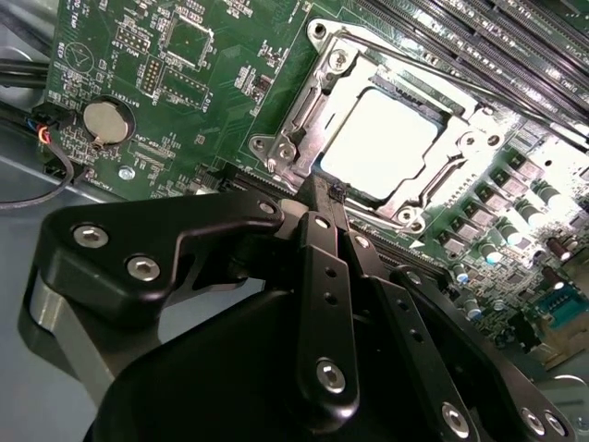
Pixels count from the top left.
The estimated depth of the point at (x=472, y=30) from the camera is 0.14m.
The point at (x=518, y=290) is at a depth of 0.22m.
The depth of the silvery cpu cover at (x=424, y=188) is 0.18m.
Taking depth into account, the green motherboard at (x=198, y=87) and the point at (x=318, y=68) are 0.05m apart.
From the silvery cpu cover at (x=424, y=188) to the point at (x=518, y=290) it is 0.10m.
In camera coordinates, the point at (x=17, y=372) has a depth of 0.28m.
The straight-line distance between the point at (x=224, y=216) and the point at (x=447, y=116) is 0.11m.
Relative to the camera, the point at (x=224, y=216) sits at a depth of 0.10m.
